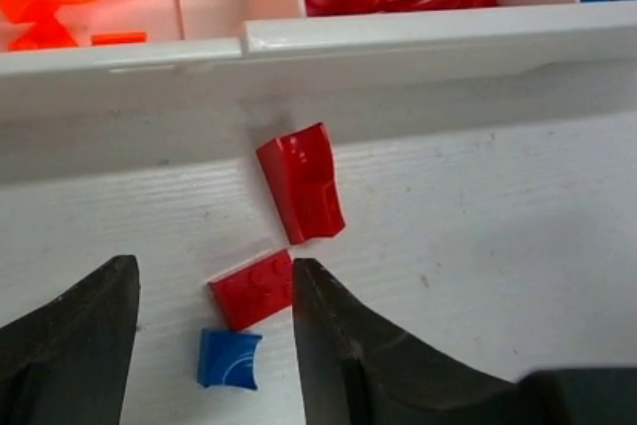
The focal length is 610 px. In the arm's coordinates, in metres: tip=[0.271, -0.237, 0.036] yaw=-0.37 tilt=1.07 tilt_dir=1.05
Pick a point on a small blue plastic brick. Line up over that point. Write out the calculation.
Small blue plastic brick: pixel (228, 354)
Where the gripper would land: (200, 276)
Error right in the image ~ 0.007 m
Error up in the image ~ -0.022 m
Image right, in the arm's axes = (cos(yaw), sin(yaw)) = (cos(-0.37), sin(-0.37)) = (0.932, -0.362)
Image up, in the arm's axes = (-sin(yaw), cos(yaw)) = (0.362, 0.932)
Move = error right * image right + error up * image up = 0.007 * (0.932, -0.362) + (-0.022) * (0.362, 0.932) = (-0.001, -0.023) m
New position = tip + move = (0.271, -0.237) + (-0.001, -0.023) = (0.270, -0.260) m
Distance to move = sqrt((-0.001)**2 + (-0.023)**2) = 0.023 m
Lined up before moving (within 0.02 m)? 0.023 >= 0.02, so no
